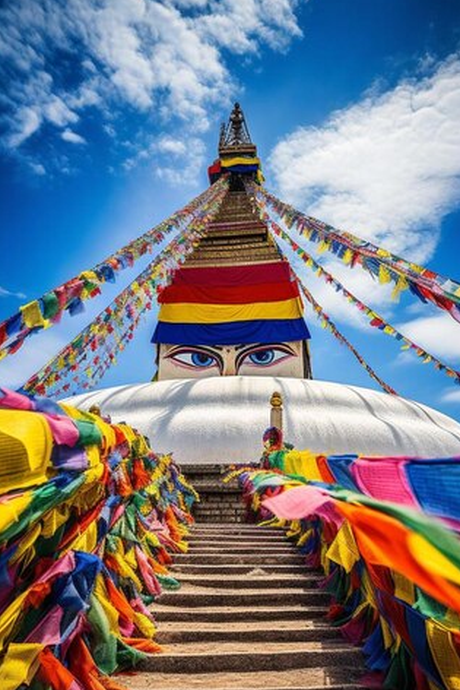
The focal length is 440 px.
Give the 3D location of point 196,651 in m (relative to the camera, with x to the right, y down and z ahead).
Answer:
(-0.22, 2.02, 2.78)

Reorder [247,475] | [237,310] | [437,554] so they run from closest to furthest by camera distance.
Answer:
[437,554]
[247,475]
[237,310]

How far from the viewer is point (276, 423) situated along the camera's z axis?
27.7ft

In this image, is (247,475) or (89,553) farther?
(247,475)

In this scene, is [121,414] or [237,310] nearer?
[121,414]

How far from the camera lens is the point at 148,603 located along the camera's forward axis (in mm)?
3245

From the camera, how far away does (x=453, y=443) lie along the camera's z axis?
10.3 meters

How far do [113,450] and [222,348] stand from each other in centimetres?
1163

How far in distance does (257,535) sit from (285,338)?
9.37 meters

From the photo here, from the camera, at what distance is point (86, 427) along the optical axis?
2.11m

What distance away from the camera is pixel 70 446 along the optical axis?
196 centimetres

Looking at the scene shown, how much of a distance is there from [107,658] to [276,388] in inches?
365

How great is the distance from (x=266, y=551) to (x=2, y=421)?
406cm

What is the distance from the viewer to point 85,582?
6.84 ft

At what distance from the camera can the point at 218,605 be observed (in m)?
3.46

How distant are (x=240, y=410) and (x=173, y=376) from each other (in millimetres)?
4956

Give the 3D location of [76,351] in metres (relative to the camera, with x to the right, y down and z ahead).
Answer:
(-2.42, 0.11, 6.89)

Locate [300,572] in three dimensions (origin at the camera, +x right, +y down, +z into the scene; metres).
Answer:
(0.68, 2.21, 4.12)

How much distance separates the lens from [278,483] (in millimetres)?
2427

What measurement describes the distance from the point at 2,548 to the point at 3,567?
9cm

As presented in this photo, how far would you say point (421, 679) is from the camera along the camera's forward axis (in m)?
1.99

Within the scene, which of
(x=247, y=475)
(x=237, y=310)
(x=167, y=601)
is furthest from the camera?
(x=237, y=310)

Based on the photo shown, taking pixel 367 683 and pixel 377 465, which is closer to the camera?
pixel 377 465
